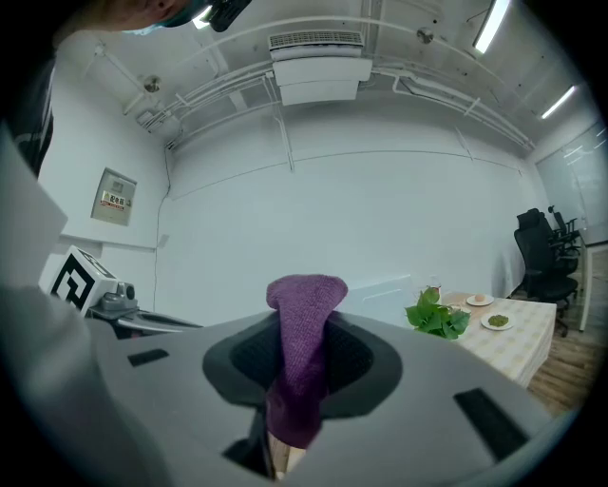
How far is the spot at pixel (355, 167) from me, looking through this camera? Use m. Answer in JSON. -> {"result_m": 1.29}
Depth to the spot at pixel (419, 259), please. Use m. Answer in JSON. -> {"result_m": 1.11}
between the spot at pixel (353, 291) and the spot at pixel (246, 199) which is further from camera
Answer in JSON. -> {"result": "spot at pixel (246, 199)"}
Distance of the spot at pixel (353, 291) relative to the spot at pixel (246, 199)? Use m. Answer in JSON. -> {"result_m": 1.32}
